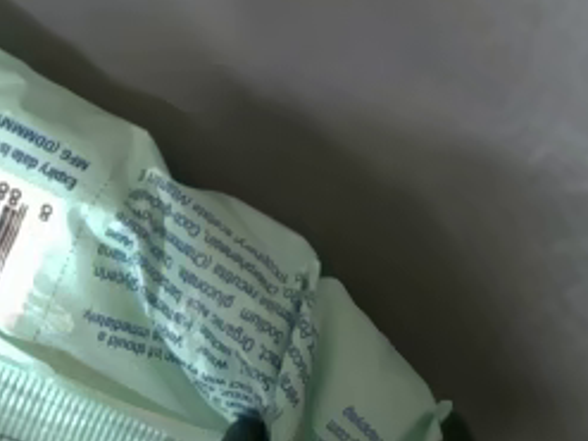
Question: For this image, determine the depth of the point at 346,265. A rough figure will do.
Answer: 4 inches

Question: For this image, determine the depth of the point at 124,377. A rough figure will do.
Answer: 4 inches

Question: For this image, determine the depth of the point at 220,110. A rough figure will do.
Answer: 5 inches

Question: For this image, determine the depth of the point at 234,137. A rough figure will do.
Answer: 5 inches

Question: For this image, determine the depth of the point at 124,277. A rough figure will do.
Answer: 4 inches

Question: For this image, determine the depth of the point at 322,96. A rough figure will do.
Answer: 4 inches

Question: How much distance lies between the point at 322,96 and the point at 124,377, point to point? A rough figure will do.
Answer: 2 inches

